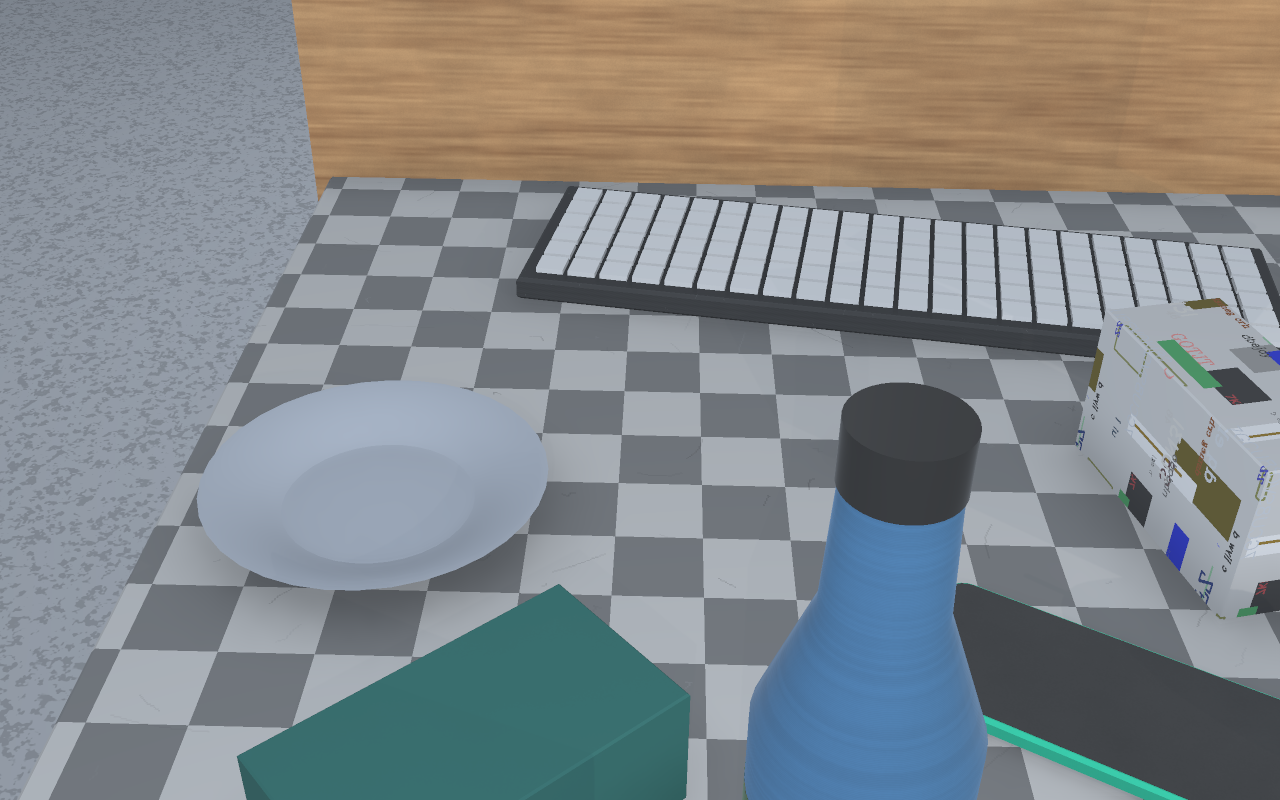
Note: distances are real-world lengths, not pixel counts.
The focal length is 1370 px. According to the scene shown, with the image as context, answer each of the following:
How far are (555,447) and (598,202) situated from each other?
0.817ft

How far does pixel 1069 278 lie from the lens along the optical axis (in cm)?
79.3

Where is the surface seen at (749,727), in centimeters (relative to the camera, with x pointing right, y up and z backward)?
(2.8, -8.3, -34.7)

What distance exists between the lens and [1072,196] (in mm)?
924

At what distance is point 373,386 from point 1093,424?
1.165 ft

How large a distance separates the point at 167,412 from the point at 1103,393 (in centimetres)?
157.2

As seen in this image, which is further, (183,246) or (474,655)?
(183,246)

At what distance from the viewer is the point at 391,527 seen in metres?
0.620

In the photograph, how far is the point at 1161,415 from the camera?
1.985 ft

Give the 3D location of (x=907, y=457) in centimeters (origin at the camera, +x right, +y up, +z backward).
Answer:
(5.5, -1.2, -28.4)

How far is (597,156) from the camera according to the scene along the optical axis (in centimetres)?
92.6

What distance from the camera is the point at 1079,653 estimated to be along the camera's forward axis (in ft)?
1.810

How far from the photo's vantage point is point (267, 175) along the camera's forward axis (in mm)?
2608

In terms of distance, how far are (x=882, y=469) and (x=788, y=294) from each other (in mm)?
496

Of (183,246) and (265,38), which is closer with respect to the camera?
(183,246)

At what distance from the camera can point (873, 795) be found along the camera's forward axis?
12.65 inches

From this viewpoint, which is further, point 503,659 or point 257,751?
point 503,659

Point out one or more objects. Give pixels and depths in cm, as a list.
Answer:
- keyboard (877, 271): 80.0 cm
- box (1193, 443): 58.4 cm
